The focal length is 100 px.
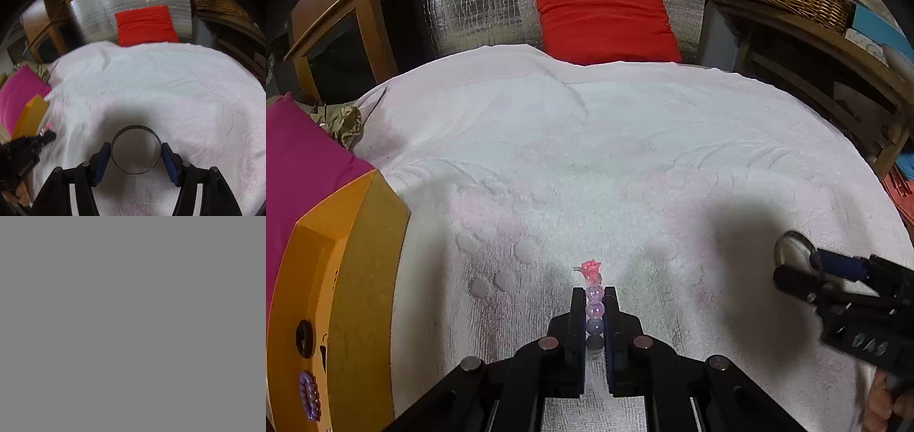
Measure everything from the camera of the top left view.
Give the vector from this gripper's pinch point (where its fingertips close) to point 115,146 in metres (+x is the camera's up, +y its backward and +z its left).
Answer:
(-0.005, -0.011, 0.028)

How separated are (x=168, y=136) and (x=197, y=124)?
0.051m

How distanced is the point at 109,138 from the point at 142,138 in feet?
0.174

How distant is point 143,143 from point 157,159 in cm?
2.9

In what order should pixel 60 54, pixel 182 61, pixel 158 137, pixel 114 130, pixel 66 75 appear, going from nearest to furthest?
pixel 158 137, pixel 114 130, pixel 182 61, pixel 66 75, pixel 60 54

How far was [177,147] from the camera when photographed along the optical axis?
12.3cm

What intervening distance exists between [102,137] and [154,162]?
0.090 m

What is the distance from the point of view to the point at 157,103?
0.170m

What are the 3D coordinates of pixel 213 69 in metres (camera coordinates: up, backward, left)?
(0.143, -0.210, -0.234)

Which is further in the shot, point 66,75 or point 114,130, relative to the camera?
point 66,75

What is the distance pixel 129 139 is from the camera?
142 mm

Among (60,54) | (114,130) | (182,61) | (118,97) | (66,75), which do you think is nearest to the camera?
(114,130)

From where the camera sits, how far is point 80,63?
1.316ft

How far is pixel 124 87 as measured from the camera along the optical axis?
8.46 inches

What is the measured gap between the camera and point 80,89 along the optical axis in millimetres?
266

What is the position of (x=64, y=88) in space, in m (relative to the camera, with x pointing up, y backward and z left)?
(0.110, -0.315, 0.271)

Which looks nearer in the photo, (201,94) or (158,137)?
(158,137)

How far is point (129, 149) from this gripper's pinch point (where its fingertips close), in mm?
12

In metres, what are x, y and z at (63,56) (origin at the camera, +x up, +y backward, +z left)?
(0.419, -0.478, 0.494)

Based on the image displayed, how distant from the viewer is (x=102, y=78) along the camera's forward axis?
0.270 m

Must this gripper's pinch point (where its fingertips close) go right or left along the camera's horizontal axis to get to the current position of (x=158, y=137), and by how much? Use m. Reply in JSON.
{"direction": "right", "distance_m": 0.030}

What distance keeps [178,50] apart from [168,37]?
0.303 m

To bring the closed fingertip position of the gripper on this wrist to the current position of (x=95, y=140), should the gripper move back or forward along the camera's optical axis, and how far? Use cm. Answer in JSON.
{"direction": "forward", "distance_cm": 3.0}

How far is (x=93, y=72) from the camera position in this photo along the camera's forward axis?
1.040ft

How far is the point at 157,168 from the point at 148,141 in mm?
40

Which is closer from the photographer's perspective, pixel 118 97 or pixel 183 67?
pixel 118 97

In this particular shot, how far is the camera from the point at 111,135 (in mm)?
158
